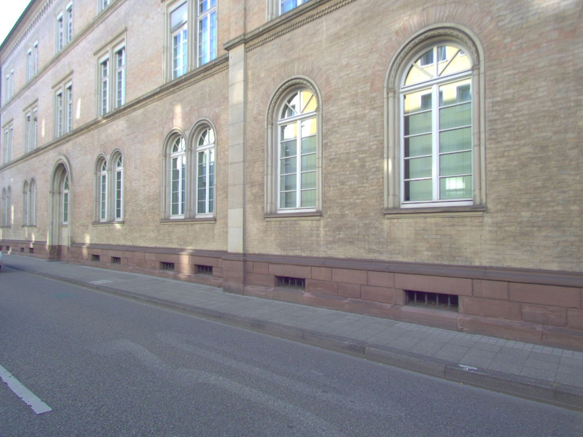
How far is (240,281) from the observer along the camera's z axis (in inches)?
340

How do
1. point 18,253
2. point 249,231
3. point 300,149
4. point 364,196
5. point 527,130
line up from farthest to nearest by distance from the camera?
point 18,253, point 249,231, point 300,149, point 364,196, point 527,130

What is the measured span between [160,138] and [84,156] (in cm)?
633

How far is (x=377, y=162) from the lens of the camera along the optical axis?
22.1 ft

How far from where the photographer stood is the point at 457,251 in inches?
231

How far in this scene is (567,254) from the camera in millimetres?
5023

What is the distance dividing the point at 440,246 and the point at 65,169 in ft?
56.8

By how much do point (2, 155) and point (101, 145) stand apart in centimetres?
1704

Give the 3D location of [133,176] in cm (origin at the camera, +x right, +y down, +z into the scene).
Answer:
(-561, -144, 1301)

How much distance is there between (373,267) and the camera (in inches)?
260

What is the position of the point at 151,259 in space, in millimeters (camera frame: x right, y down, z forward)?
(-4518, 1294, 11896)

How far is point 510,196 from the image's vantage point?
5450mm

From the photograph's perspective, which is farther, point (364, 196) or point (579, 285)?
point (364, 196)

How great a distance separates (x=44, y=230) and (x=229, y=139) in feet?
51.3

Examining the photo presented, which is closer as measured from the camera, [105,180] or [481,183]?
[481,183]

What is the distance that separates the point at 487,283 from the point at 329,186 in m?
3.10

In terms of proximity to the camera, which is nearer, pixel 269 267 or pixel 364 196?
pixel 364 196

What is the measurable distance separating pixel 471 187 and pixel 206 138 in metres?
7.12

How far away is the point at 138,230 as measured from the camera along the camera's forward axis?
12647 mm

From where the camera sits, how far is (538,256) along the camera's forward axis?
206 inches

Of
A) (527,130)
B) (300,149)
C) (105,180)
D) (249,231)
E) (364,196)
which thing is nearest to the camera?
(527,130)

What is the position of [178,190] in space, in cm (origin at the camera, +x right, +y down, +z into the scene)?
(-350, -84, 1147)

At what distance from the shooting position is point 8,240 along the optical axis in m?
24.0
